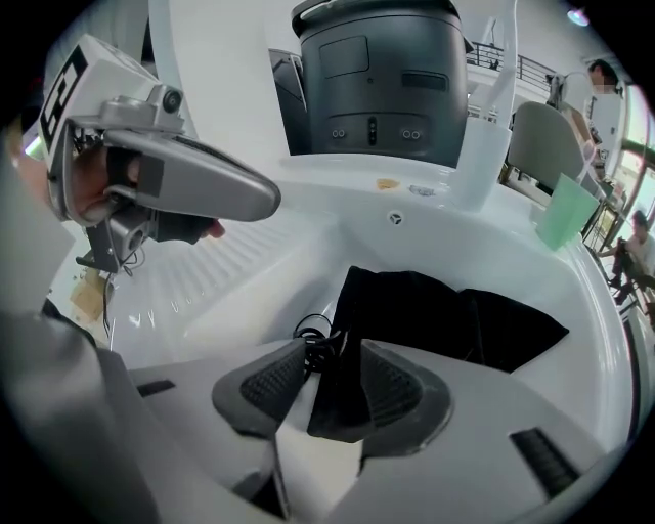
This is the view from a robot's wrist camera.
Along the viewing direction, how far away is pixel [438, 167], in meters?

0.200 m.

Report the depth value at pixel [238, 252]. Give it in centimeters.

20.5 cm.

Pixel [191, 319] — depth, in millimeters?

124 mm.

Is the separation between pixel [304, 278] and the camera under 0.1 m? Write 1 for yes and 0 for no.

0

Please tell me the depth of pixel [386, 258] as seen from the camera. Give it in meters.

0.255 m.

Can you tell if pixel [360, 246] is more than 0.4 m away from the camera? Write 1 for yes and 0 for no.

0

